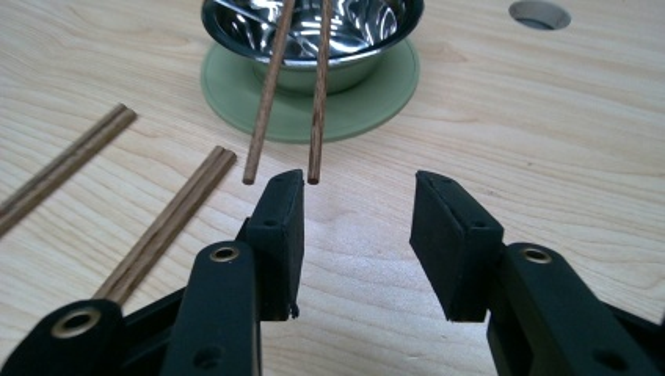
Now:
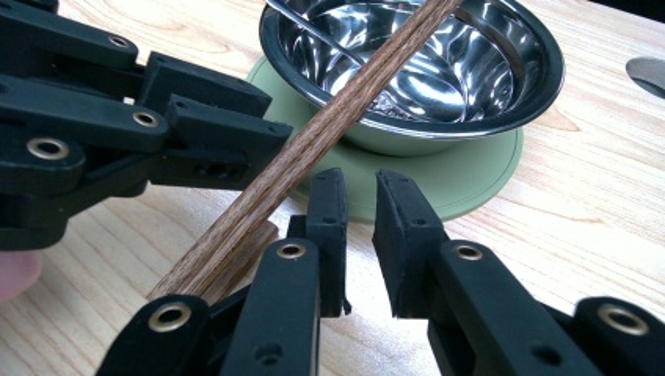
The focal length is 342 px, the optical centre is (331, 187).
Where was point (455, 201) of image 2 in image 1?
[367, 120]
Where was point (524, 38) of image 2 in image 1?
out of view
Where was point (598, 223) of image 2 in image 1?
[475, 121]
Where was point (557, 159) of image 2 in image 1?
[448, 82]
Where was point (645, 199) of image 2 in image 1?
[512, 101]
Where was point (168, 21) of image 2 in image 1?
[136, 27]
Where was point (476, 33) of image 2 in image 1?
out of view
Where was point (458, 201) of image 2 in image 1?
[369, 120]
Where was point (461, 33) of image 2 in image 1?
out of view
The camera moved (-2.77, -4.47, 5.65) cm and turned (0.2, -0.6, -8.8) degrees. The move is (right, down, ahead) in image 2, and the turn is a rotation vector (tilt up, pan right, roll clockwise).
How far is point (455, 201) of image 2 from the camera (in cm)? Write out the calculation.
In image 1: (367, 120)
Lens distortion: small
Corrected for the turn = (367, 120) rotated by (-0.2, 0.6, 8.8) degrees = (380, 128)
Parallax in x = 380 - 455 = -75 px
Pixels from centre = 380 - 331 = 49 px
Depth = (focal length * move right - pixels from centre * move ahead) / parallax = (342 * (-2.77) - 49 * 5.65) / (-75) = (-947.34 - 276.85) / (-75) = -1224.19 / (-75) = 16.3 cm
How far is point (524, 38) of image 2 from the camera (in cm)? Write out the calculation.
In image 1: out of view, so can't triangulate
Estimated depth ≈ 16.7 cm
